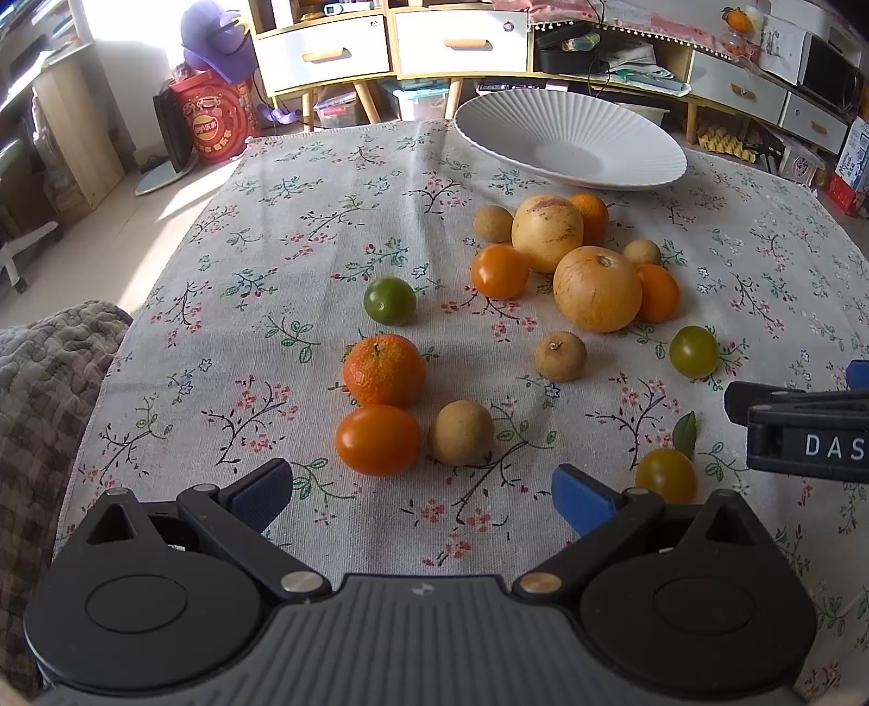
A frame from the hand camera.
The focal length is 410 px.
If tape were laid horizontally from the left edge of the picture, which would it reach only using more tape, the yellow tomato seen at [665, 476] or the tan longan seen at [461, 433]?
The yellow tomato.

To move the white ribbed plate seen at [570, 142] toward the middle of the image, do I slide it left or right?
Left.

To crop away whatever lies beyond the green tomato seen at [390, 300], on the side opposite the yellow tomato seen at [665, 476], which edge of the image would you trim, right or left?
Left.

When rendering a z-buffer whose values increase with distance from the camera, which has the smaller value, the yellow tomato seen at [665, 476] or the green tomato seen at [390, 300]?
The yellow tomato.

